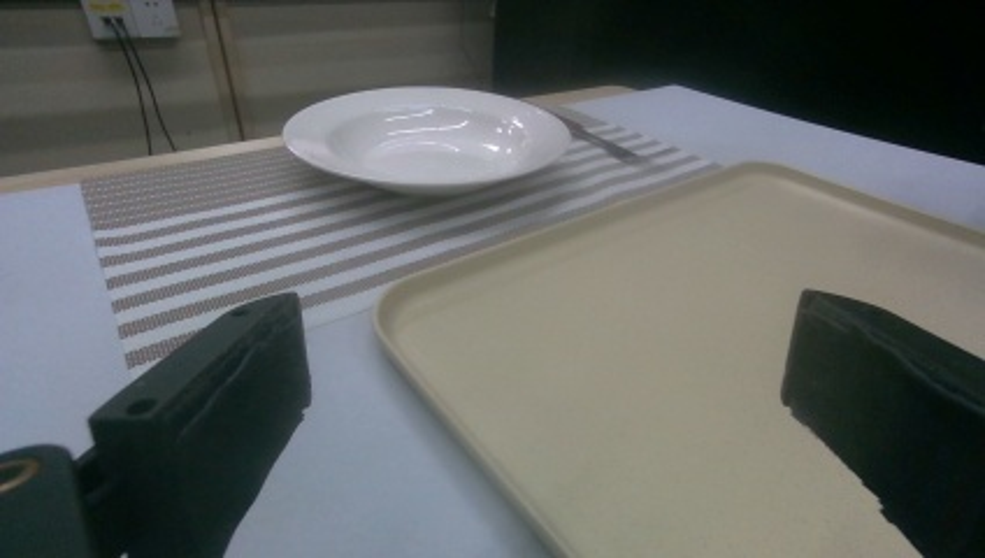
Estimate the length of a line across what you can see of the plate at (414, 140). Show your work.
Physical size ≈ 20.3 cm
Opposite edges: (286, 141), (570, 141)
Size in the image = 570 - 286 = 284 px
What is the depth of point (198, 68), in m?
1.274
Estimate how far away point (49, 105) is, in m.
1.103
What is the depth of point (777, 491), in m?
0.179
